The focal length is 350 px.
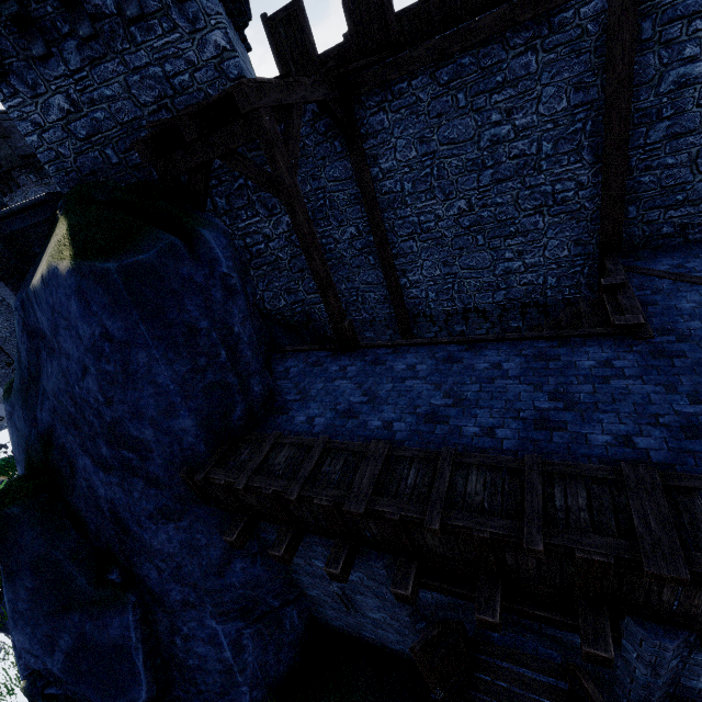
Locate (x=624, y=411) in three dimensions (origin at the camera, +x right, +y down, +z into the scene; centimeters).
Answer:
(345, 77, 443)

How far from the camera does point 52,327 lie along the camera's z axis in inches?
262

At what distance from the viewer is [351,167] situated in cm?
891

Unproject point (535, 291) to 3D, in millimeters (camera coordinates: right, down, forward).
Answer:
(4727, -1529, 8977)

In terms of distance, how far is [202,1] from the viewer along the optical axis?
22.5 feet

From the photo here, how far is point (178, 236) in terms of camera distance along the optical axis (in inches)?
258

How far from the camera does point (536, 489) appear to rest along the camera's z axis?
12.7ft

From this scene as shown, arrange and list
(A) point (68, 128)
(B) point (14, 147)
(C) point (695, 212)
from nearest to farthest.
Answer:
(C) point (695, 212) < (A) point (68, 128) < (B) point (14, 147)

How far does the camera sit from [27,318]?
25.4ft

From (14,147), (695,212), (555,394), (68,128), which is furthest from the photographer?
(14,147)

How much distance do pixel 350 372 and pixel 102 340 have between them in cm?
447

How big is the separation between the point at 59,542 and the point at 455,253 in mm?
11097

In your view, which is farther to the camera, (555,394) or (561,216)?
(561,216)

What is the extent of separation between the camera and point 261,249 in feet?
30.2

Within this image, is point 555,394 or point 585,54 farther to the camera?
point 585,54

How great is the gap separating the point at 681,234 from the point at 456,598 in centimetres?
825

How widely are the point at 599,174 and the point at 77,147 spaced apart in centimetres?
1114

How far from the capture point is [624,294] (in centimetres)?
634

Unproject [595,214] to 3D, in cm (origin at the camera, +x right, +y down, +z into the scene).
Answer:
(527, -295, 757)

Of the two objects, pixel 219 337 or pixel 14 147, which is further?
pixel 14 147

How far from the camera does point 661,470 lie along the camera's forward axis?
12.2ft

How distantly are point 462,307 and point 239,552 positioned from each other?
8.05 m

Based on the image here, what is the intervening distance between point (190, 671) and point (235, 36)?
14.2m
